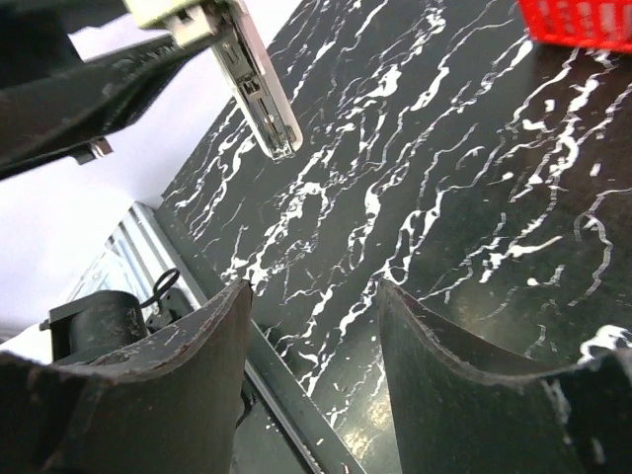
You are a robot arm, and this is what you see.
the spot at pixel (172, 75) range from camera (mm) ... 187
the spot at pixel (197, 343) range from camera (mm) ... 86
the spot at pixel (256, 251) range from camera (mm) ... 444
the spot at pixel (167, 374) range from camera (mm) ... 66
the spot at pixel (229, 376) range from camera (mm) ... 109
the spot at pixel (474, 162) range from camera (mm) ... 336
